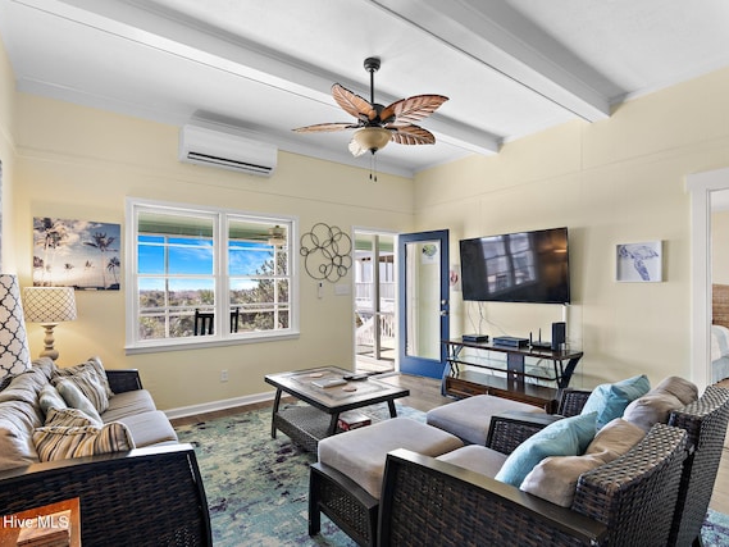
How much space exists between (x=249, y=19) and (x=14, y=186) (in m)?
2.33

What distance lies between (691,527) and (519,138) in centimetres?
391

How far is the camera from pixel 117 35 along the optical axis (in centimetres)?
249

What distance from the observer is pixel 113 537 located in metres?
1.51

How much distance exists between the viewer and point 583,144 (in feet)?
13.2

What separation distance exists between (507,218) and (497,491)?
386 cm

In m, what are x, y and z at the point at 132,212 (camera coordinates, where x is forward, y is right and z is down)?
(3.70, -2.16, -0.57)

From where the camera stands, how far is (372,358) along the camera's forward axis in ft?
22.5

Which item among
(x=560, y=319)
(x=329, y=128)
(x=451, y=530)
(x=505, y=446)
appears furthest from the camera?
(x=560, y=319)

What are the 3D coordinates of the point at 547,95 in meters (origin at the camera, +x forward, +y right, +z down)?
(3.29, 1.50, -1.46)

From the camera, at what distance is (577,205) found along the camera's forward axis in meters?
4.10

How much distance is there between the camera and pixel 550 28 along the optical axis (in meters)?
2.68

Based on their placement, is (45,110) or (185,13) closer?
(185,13)

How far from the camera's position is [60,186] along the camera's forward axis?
3.36 m

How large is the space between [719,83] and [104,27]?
4.44 m

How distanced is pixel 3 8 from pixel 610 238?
4911 mm

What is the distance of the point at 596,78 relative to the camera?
11.1ft

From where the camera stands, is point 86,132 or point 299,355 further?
point 299,355

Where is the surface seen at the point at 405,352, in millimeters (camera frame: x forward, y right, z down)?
(5743, 586, 1139)

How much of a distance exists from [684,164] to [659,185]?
0.23 metres

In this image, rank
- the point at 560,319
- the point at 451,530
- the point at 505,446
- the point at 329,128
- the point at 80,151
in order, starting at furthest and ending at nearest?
the point at 560,319
the point at 80,151
the point at 329,128
the point at 505,446
the point at 451,530

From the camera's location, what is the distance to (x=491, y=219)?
4.87m
